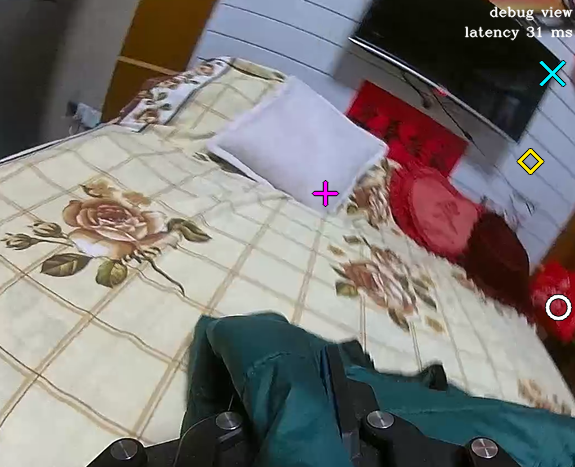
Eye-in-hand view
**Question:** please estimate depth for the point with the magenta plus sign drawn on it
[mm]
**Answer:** approximately 913 mm

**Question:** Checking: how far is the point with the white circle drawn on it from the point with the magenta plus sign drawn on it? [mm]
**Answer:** approximately 1108 mm

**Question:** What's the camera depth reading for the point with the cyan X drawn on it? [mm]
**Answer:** approximately 899 mm

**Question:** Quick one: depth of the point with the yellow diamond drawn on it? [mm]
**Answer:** approximately 1157 mm

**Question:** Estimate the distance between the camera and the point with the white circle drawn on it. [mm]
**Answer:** approximately 1076 mm

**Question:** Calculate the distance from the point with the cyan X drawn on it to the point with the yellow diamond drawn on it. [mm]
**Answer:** approximately 405 mm

